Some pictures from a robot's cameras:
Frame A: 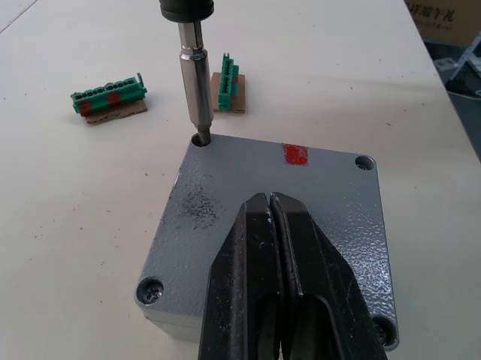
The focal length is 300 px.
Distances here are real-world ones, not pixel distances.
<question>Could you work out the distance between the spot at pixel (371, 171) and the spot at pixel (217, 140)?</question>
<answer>2.6 in.</answer>
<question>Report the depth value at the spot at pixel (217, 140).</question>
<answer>5.1 in.</answer>
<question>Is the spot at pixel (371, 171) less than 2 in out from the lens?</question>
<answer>No.</answer>
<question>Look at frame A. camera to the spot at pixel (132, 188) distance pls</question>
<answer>7.0 in.</answer>
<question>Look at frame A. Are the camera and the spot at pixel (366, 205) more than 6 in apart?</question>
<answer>No.</answer>
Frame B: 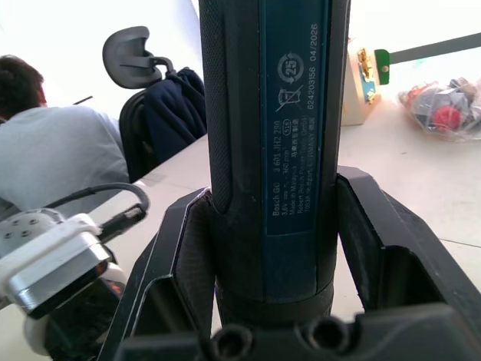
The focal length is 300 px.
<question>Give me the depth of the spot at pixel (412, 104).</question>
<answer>16.7 in.</answer>
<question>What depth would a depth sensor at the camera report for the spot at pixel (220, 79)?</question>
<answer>2.6 in.</answer>
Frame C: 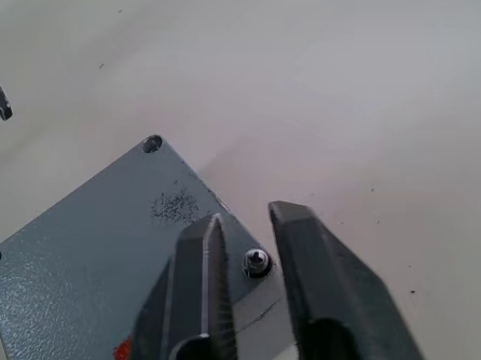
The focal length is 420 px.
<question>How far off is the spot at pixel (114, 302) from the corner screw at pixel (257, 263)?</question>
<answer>1.7 in.</answer>
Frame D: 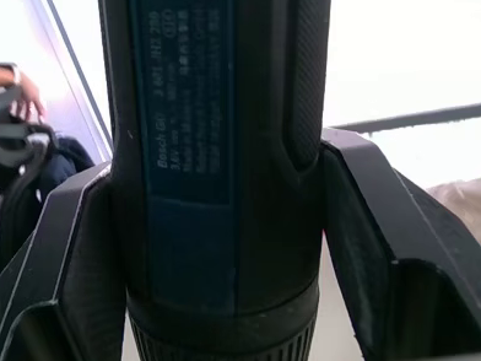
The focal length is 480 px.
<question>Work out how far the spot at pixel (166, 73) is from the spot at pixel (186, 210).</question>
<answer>0.9 in.</answer>
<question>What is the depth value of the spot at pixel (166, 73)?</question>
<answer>2.6 in.</answer>
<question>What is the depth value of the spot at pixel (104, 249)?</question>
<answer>3.1 in.</answer>
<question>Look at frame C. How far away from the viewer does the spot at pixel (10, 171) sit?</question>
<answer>9.2 in.</answer>
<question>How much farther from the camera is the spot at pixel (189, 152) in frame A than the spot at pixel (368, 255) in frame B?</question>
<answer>2.5 in.</answer>
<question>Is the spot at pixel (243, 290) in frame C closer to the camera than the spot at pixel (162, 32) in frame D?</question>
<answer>No.</answer>
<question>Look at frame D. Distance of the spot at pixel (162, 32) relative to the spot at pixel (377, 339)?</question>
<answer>2.0 in.</answer>
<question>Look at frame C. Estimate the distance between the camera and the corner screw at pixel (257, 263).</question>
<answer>4.4 in.</answer>
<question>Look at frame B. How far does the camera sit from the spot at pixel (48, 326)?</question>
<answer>6.0 in.</answer>
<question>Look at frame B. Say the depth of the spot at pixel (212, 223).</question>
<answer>3.3 in.</answer>
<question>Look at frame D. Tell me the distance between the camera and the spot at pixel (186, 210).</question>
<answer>2.9 in.</answer>
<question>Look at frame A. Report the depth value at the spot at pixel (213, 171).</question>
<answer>4.7 in.</answer>
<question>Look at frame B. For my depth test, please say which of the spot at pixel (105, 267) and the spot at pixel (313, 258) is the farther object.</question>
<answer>The spot at pixel (105, 267).</answer>
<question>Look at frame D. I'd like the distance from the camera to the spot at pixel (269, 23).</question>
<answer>2.5 in.</answer>
